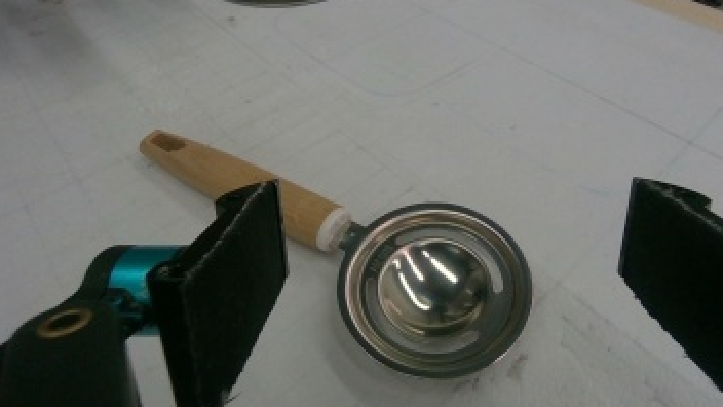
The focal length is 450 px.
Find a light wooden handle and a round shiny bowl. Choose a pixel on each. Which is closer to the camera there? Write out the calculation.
Light wooden handle: pixel (206, 167), depth ≈ 20.2 cm
Round shiny bowl: pixel (434, 274), depth ≈ 17.5 cm
Depths: 17.5 < 20.2
Closer: round shiny bowl
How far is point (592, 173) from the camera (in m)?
0.23
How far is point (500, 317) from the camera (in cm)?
16.2
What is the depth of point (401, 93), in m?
0.27
